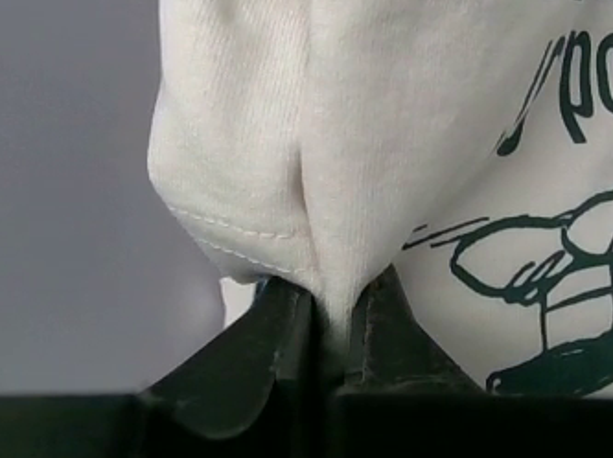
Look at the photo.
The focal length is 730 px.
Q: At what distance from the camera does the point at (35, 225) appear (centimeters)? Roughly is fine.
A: 37
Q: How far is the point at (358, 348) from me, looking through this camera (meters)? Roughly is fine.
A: 0.10
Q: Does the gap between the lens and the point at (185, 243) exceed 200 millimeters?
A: Yes.
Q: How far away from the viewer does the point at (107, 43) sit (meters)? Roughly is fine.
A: 0.42
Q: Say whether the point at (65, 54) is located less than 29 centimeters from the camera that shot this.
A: No.
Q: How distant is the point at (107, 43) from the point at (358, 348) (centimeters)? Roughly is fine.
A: 36
